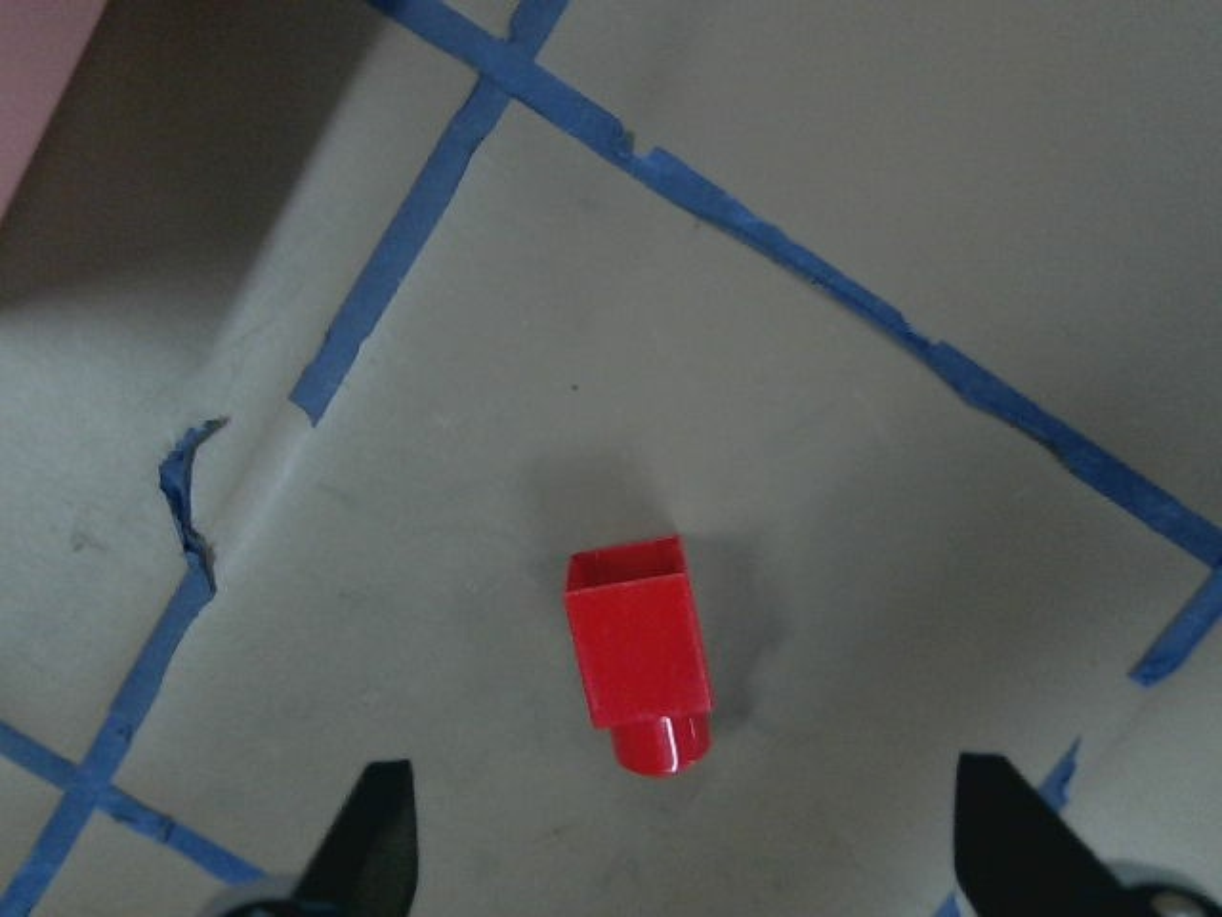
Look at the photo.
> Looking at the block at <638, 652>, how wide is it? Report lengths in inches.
Best guess: 1.2in.
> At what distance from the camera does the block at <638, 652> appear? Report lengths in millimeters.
Approximately 217mm.
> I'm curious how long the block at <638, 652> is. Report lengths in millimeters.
I'd put the block at <638, 652> at 61mm.
